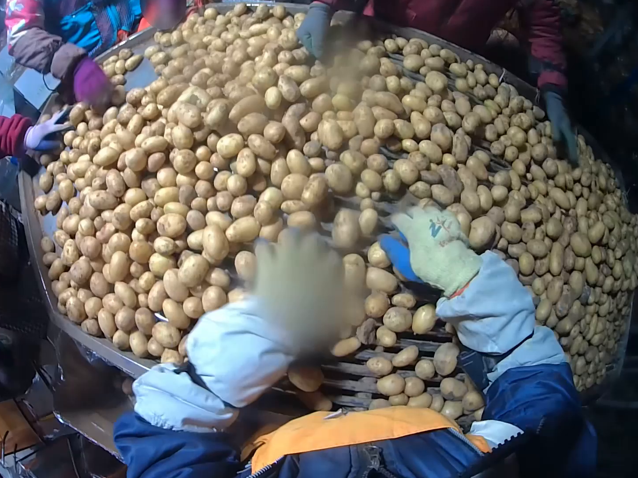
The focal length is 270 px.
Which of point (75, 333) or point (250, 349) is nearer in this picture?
point (250, 349)

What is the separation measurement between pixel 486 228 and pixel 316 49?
1.751ft

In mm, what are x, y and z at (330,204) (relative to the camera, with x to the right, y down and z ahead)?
(21, -61, 476)

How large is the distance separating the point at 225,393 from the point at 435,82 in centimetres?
73.4

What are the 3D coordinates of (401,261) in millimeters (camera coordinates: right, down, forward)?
(118, 32, 373)

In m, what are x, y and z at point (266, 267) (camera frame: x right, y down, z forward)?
(-0.077, 0.042, 0.393)

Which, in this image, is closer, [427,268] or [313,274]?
[427,268]

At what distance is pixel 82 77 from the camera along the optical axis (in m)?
0.385

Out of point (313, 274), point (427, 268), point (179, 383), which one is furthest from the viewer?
point (313, 274)

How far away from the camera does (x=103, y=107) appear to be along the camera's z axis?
0.467 m

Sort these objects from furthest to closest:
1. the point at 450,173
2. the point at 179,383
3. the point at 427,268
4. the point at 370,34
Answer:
the point at 370,34 > the point at 450,173 > the point at 427,268 > the point at 179,383

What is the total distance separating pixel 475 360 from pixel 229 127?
1.857 feet

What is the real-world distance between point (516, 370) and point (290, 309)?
0.342 meters

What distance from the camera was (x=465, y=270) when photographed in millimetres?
304

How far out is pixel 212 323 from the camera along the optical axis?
0.969 feet

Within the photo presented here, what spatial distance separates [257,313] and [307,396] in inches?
7.68

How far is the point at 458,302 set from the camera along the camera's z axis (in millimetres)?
290

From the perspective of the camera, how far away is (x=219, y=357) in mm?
263

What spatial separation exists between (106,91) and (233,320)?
0.656 meters

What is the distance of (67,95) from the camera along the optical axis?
1.552 feet

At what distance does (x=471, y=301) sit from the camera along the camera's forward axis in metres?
0.279

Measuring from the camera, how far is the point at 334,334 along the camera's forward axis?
1.398 feet

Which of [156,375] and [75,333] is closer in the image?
[156,375]
